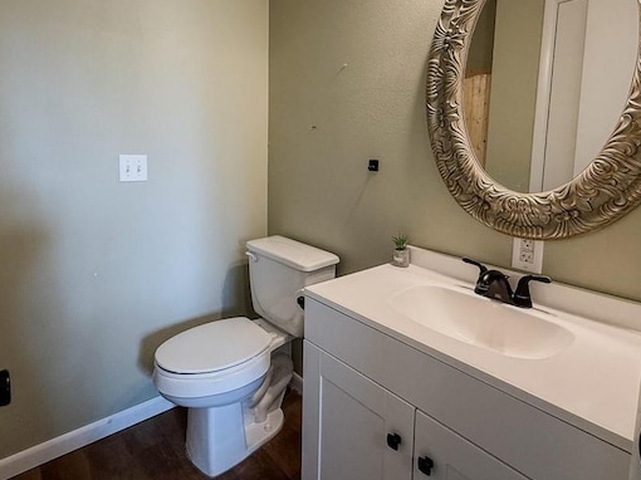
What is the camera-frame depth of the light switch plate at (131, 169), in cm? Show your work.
Edges: (118, 167), (148, 167)
True span parallel to the image plane ≈ 12.5 cm
Span in pixels = 148 − 118 = 30 px
Focal length ≈ 380 px
Depth = focal length × true span / span in pixels = 380 × 12.5 / 30 = 158.3 cm
